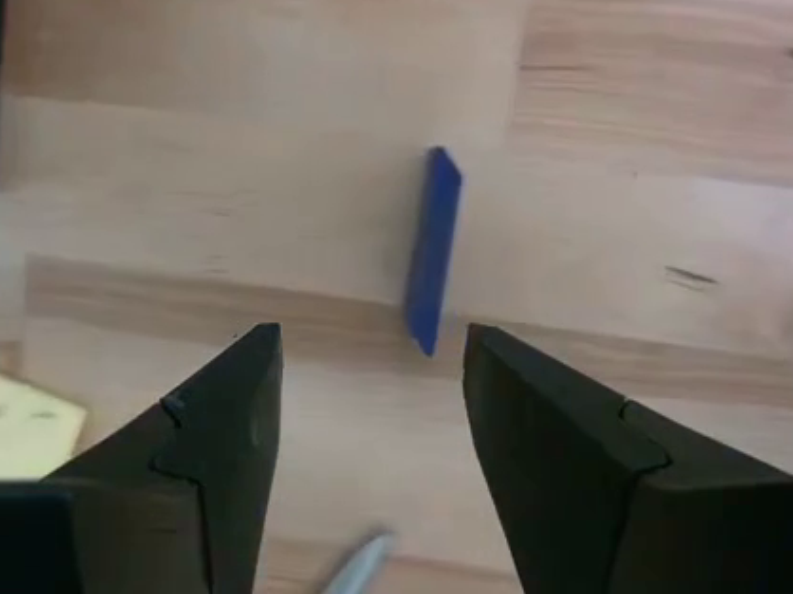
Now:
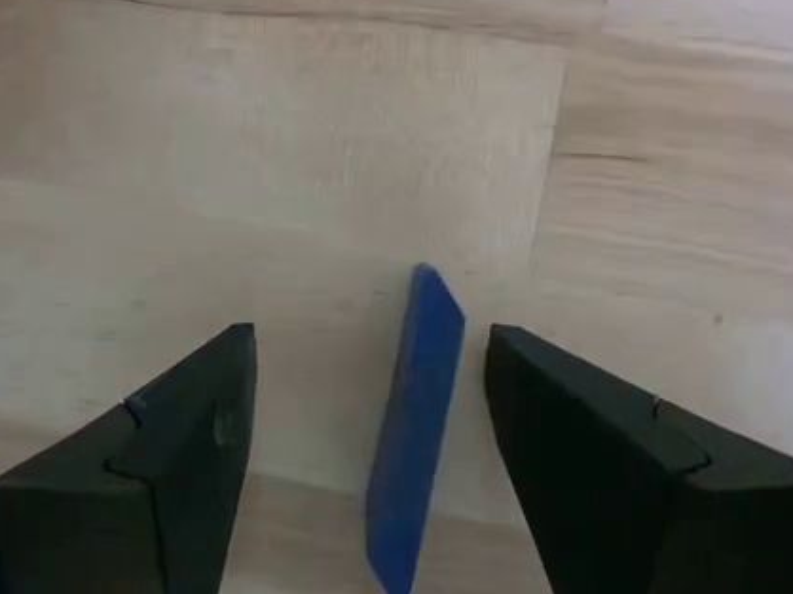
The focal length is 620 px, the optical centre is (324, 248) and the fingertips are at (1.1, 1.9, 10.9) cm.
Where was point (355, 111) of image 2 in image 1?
[385, 45]
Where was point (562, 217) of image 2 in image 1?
[525, 110]
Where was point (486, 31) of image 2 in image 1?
out of view
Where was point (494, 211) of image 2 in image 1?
[480, 108]
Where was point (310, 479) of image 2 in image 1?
[363, 296]
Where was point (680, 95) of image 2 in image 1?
[606, 22]
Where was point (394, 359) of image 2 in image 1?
[416, 211]
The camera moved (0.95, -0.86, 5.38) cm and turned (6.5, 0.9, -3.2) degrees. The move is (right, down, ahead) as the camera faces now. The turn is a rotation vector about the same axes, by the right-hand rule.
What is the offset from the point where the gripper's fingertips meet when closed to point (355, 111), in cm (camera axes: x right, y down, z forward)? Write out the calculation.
Same point in image 1: (385, 45)
Lens distortion: small
Corrected for the turn = (385, 45) rotated by (-6.5, -0.9, 3.2) degrees = (382, 124)
Disparity in x = 382 - 355 = 27 px
Pixels from centre = 382 - 324 = 58 px
Depth = (focal length * move right - pixels from centre * move ahead) / disparity = (620 * 0.95 - 58 * 5.38) / 27 = (589 - 312.04) / 27 = 276.96 / 27 = 10.3 cm
Right of the camera = (x - centre x) * depth / focal length = (355 - 324) * 10.3 / 620 = 0.5 cm
Down from the camera = (y - centre y) * depth / focal length = (111 - 248) * 10.3 / 620 = -2.3 cm
From the fingertips = (right, down, depth) - fingertips = (0.5, -2.3, 10.3) - (1.1, 1.9, 10.9) = (-0.6, -4.2, -0.6) cm
Would the fingertips close on that exact spot? no
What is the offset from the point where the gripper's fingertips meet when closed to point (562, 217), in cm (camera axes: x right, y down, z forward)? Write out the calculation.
Same point in image 1: (525, 110)
Lens distortion: small
Corrected for the turn = (525, 110) rotated by (-6.5, -0.9, 3.2) degrees = (516, 194)
Disparity in x = 516 - 562 = -46 px
Pixels from centre = 516 - 324 = 192 px
Depth = (focal length * move right - pixels from centre * move ahead) / disparity = (620 * 0.95 - 192 * 5.38) / (-46) = (589 - 1032.96) / (-46) = -443.96 / (-46) = 9.7 cm
Right of the camera = (x - centre x) * depth / focal length = (562 - 324) * 9.7 / 620 = 3.7 cm
Down from the camera = (y - centre y) * depth / focal length = (217 - 248) * 9.7 / 620 = -0.5 cm
From the fingertips = (right, down, depth) - fingertips = (3.7, -0.5, 9.7) - (1.1, 1.9, 10.9) = (2.6, -2.4, -1.2) cm
Would the fingertips close on that exact spot? no
